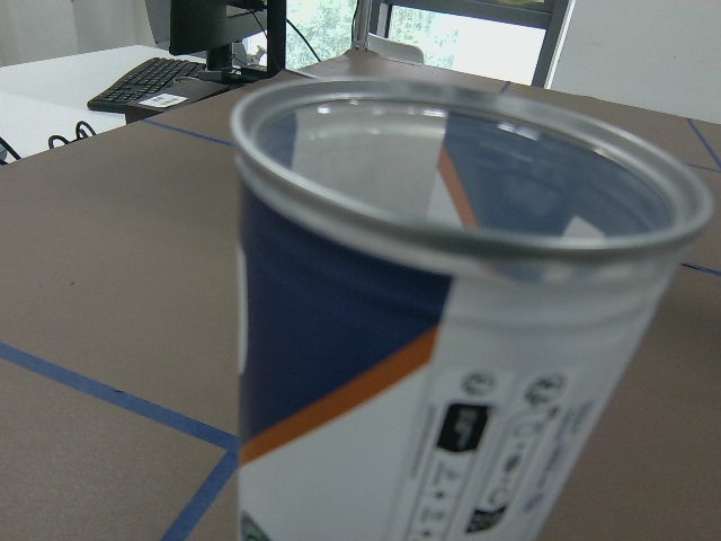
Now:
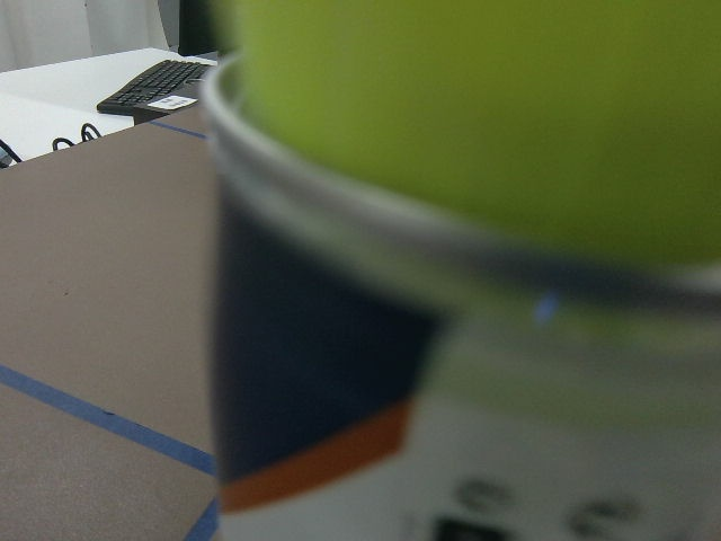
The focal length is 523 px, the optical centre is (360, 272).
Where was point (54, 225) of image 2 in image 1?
[56, 220]
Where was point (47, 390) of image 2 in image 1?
[60, 371]
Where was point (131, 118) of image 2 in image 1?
[122, 116]
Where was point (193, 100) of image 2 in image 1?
[183, 99]
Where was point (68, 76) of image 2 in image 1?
[57, 73]
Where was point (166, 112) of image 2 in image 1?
[157, 110]
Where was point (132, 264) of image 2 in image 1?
[133, 256]
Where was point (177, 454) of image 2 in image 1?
[182, 426]
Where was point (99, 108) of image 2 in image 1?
[90, 106]
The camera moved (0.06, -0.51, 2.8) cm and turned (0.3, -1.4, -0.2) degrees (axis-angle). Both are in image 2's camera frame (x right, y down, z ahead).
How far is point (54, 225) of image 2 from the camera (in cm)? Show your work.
In image 1: (56, 220)
Lens distortion: small
Corrected for the turn = (56, 220) rotated by (-0.3, 1.4, 0.2) degrees = (73, 222)
Disparity in x = 73 - 54 = 19 px
Pixels from centre = 73 - 360 = -287 px
Depth = (focal length × move right - pixels from centre × move ahead) / disparity = (523 × 0.06 - (-287) × 2.8) / 19 = (31.38 - (-803.6)) / 19 = 834.98 / 19 = 43.9 cm
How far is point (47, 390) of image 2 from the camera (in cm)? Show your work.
In image 1: (60, 371)
Lens distortion: small
Corrected for the turn = (60, 371) rotated by (-0.3, 1.4, 0.2) degrees = (76, 371)
Disparity in x = 76 - 47 = 29 px
Pixels from centre = 76 - 360 = -284 px
Depth = (focal length × move right - pixels from centre × move ahead) / disparity = (523 × 0.06 - (-284) × 2.8) / 29 = (31.38 - (-795.2)) / 29 = 826.58 / 29 = 28.5 cm
